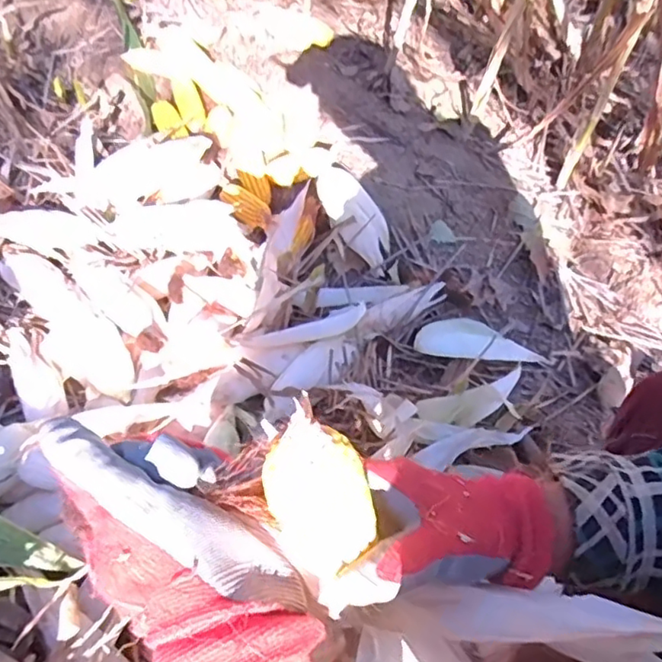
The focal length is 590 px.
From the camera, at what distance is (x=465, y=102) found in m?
1.227

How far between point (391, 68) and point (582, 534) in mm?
1147

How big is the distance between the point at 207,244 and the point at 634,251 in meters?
0.735

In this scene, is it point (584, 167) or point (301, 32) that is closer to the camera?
point (584, 167)

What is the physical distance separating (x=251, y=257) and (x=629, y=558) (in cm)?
69.6

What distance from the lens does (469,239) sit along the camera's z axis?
39.42 inches

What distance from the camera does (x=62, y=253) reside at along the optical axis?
955mm

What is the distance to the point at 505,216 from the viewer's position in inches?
41.68

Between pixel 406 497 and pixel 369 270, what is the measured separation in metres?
0.628

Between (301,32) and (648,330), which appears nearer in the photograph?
(648,330)

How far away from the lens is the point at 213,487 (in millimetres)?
251

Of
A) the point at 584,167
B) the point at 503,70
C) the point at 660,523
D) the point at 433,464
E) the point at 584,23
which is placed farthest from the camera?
the point at 584,23

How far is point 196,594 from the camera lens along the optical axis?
0.221 m

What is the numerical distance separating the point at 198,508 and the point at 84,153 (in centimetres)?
97.7

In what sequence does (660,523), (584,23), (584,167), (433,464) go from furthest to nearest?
1. (584,23)
2. (584,167)
3. (433,464)
4. (660,523)

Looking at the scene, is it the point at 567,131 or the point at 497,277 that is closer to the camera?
the point at 497,277

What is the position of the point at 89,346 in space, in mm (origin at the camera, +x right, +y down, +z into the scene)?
(-347, 23, 846)

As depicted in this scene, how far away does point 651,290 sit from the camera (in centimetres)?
96.9

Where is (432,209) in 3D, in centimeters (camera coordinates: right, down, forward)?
(17.6, -21.2, 102.1)

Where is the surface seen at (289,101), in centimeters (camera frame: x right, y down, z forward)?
(-8.1, -45.4, 116.3)

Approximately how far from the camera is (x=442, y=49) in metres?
1.426

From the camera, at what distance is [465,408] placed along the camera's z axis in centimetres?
76.7

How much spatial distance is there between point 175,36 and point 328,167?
1.571 ft
